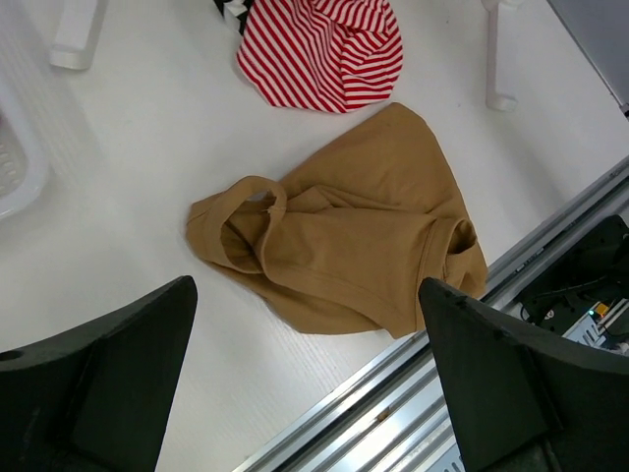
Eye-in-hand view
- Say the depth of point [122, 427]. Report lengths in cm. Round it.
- 9 centimetres
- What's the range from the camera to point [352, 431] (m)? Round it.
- 0.39 metres
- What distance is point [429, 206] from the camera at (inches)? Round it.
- 17 inches
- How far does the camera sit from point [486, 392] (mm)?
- 98 millimetres
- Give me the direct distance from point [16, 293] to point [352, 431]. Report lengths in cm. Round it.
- 35 centimetres
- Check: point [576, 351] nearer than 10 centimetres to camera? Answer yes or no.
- Yes
